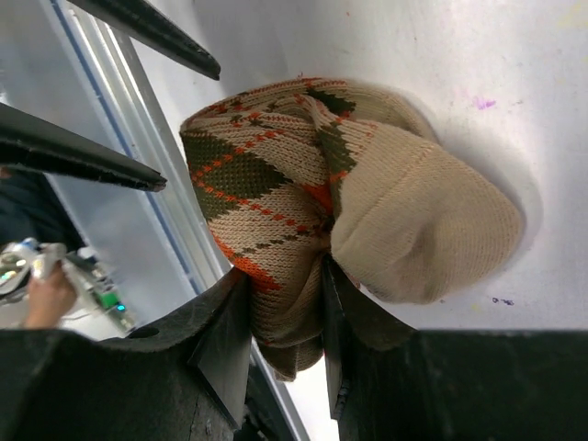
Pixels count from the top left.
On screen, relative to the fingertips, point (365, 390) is lower.
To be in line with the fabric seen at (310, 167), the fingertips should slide 0.3 inches right.
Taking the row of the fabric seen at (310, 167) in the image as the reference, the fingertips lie below it.
